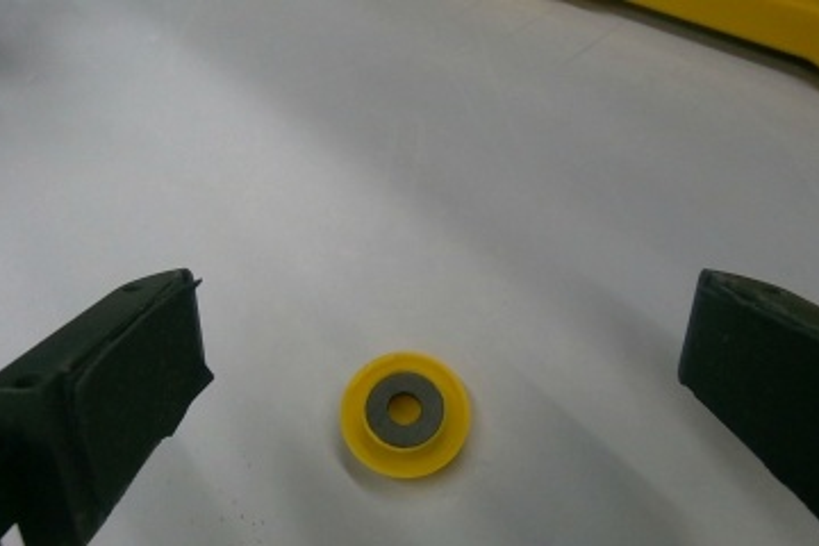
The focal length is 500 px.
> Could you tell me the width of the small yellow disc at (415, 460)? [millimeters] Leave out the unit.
29
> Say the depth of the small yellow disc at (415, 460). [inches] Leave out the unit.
4.2
